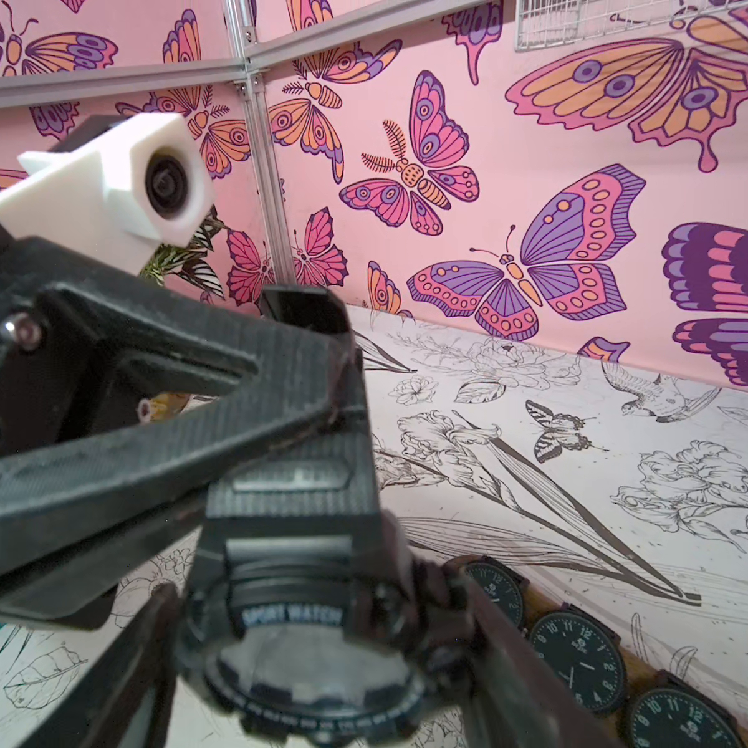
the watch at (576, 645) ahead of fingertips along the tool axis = 61 millimeters.
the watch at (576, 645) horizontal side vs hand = Right.
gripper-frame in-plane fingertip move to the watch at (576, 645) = Right: 123 millimeters / down: 110 millimeters.
